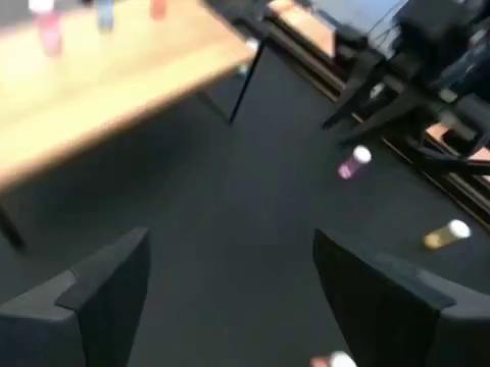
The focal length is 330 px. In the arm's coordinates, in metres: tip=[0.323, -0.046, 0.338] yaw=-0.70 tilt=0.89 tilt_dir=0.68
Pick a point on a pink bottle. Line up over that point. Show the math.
Pink bottle: at (45, 21)
Spot straight below the gripper: (145, 339)
Error right in the picture ≈ -0.154 m
Error up in the picture ≈ 0.320 m
Picture right, in the arm's axes = (cos(yaw), sin(yaw)) = (cos(-0.70), sin(-0.70)) = (0.765, -0.644)
Picture up, in the arm's axes = (-sin(yaw), cos(yaw)) = (0.644, 0.765)
Move = error right × picture right + error up × picture up = -0.154 × (0.765, -0.644) + 0.320 × (0.644, 0.765) = (0.088, 0.344) m
New position = tip + move = (0.323, -0.046) + (0.088, 0.344) = (0.411, 0.298) m
Distance to move = √(0.088² + 0.344²) = 0.355 m
Lined up already (within 0.02 m)? 0.355 ≥ 0.02, so no
